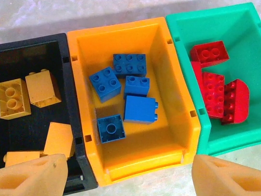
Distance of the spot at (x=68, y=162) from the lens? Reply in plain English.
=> The z-distance from the camera to the spot at (x=68, y=162) is 25.3 cm.
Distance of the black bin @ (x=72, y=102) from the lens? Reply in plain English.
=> The z-distance from the camera to the black bin @ (x=72, y=102) is 19.8 cm.
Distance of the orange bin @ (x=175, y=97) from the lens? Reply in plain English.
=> The z-distance from the camera to the orange bin @ (x=175, y=97) is 22.6 cm.
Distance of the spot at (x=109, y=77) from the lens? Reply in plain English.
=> The z-distance from the camera to the spot at (x=109, y=77) is 24.5 cm.
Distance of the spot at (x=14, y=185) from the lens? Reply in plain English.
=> The z-distance from the camera to the spot at (x=14, y=185) is 7.2 cm.
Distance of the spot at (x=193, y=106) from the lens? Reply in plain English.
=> The z-distance from the camera to the spot at (x=193, y=106) is 20.7 cm.
